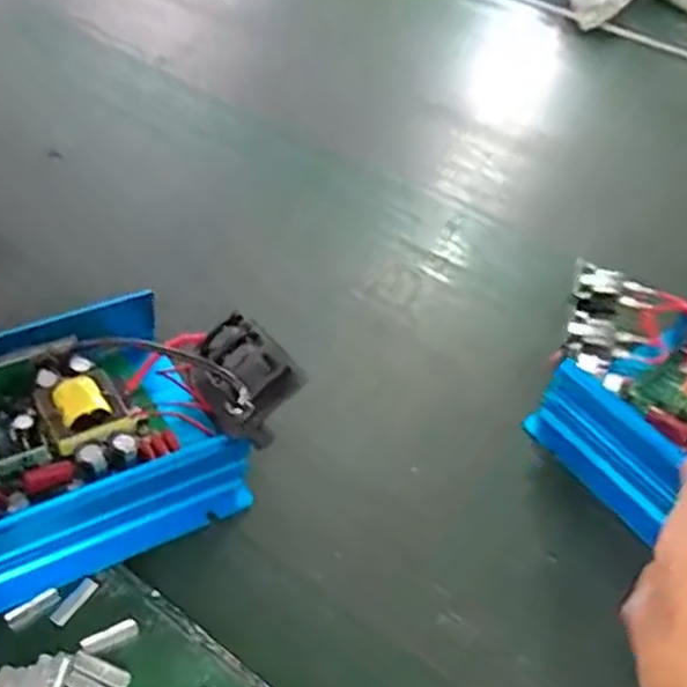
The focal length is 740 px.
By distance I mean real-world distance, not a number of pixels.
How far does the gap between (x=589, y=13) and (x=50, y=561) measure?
784 mm

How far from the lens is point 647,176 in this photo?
4.150 feet

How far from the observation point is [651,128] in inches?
49.00

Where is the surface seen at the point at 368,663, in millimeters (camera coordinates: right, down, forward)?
(19, 246, 550)

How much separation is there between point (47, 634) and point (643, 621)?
29.9cm

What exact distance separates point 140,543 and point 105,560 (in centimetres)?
2.3

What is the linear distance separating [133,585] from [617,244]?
111.8 centimetres

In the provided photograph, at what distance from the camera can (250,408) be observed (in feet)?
1.34

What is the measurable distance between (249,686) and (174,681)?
0.04 meters

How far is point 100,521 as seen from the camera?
0.40 metres

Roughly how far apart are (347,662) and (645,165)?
38.52 inches

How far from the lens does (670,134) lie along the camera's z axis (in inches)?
48.59

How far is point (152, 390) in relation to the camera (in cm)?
49.4

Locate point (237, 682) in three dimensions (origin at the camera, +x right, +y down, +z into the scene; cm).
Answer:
(-5.5, 17.8, 36.4)

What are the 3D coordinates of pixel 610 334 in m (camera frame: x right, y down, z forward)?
(0.178, -0.002, 0.544)

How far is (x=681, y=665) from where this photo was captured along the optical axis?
0.32m

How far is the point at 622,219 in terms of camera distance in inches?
51.52

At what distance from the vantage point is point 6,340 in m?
0.45
